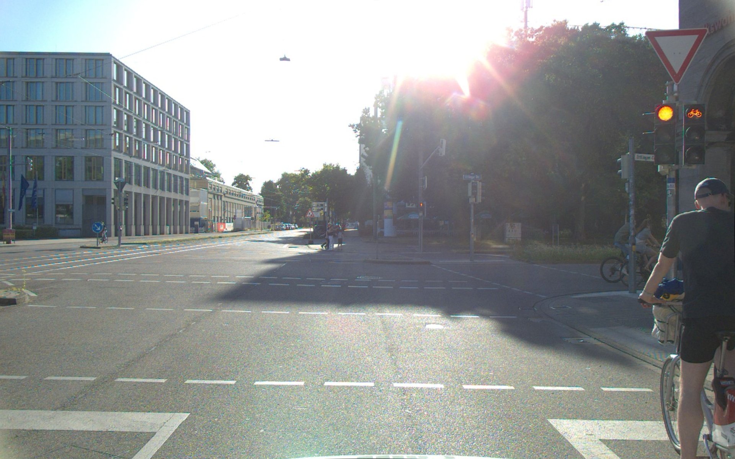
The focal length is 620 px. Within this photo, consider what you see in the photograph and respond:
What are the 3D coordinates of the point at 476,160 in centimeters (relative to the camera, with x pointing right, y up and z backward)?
(710, 433, -4275)

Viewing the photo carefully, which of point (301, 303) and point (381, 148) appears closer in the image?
point (301, 303)

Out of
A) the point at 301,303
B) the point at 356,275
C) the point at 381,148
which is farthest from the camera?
the point at 381,148

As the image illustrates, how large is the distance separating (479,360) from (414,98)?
4728 centimetres

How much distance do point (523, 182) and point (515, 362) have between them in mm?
37904

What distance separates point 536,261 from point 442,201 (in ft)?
76.2

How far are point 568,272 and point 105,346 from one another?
16.1 m

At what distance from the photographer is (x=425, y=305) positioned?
42.0 feet

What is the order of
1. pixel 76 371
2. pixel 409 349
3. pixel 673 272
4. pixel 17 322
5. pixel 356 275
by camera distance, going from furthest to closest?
pixel 356 275 → pixel 17 322 → pixel 409 349 → pixel 76 371 → pixel 673 272

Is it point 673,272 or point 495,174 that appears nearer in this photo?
point 673,272

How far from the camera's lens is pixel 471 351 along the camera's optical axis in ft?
26.4

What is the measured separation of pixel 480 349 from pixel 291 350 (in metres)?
2.50

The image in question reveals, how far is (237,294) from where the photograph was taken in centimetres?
1383

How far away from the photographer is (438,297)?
14167mm

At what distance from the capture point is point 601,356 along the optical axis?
7.87 metres

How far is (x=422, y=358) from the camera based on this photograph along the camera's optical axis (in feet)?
24.6

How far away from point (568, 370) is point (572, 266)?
1645cm

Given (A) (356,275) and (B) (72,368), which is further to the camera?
(A) (356,275)

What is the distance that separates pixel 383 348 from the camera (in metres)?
8.15

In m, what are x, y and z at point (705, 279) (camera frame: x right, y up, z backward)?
(1.94, -0.30, -3.61)

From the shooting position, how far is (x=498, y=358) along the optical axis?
24.7 feet

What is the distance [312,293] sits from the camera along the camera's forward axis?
14.4 m

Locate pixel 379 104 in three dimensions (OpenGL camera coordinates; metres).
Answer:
(0.49, 9.68, -51.83)
